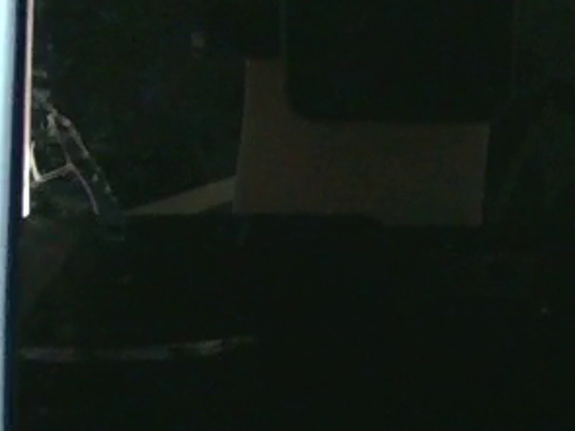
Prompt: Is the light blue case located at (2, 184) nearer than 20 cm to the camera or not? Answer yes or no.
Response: yes

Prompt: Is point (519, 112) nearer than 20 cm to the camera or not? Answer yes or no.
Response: yes

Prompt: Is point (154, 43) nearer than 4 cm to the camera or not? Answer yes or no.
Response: no

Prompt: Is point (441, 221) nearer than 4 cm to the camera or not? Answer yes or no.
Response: no

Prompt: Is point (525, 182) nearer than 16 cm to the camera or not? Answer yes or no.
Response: yes

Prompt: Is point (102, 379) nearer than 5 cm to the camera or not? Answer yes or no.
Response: no

